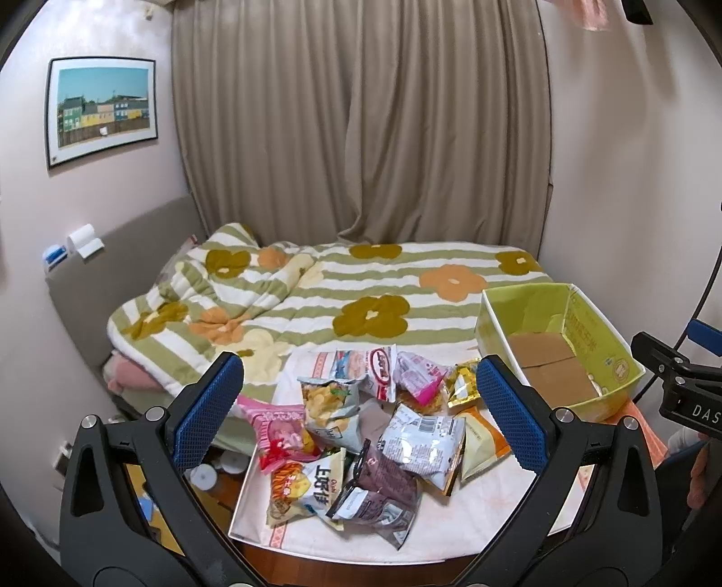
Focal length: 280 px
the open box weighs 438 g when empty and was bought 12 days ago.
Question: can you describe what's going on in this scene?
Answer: a bunch of colorful snack bags are piled on a pale cloth-covered surface in front of a bed, next to an open yellow-green box. the bed has a striped flower quilt, with a long taupe curtain behind it and a framed picture on the left wall. two dark gripper fingers with blue pads reach in from the bottom.

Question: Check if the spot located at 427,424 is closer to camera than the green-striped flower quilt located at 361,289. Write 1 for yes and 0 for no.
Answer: 1

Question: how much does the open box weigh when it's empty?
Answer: 438 g

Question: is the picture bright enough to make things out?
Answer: yes, it's well lit

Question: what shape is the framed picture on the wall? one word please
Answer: rectangular

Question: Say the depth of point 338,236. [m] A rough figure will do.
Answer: 1.6 m

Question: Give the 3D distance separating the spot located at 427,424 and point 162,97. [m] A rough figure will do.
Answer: 2.0 m

